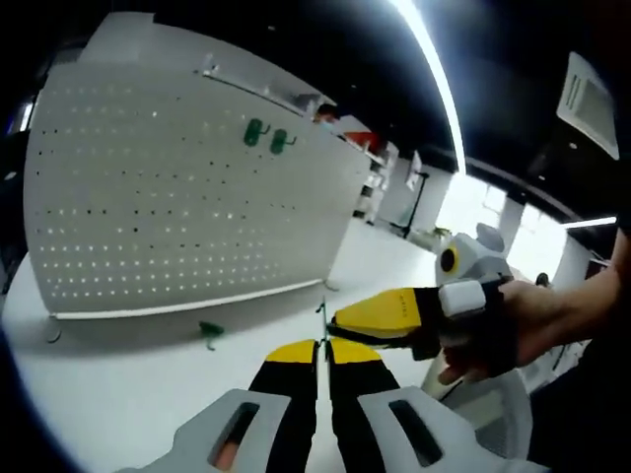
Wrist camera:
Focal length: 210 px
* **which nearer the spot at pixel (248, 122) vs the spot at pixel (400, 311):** the spot at pixel (400, 311)
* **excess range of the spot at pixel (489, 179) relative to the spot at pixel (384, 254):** 104.4 inches
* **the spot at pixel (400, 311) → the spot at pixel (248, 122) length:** 12.0 inches
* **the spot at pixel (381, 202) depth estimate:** 206.9 inches
